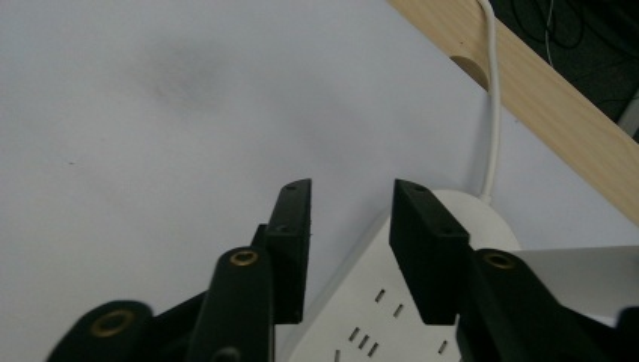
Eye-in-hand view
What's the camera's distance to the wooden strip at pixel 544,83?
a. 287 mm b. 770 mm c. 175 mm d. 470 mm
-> a
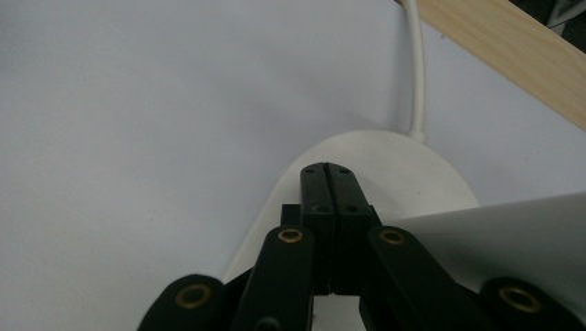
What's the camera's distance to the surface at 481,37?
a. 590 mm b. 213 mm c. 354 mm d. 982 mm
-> b
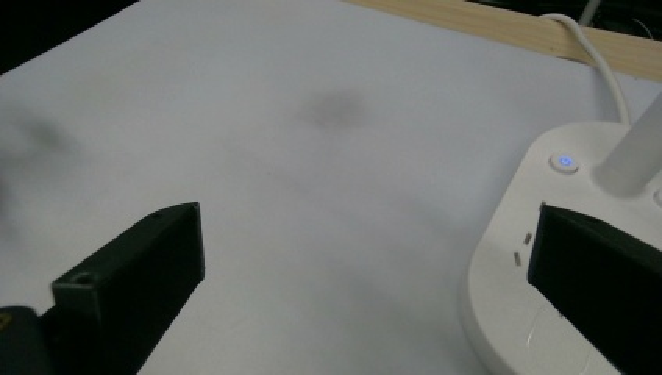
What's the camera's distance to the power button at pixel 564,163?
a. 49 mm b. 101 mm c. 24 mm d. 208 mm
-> d
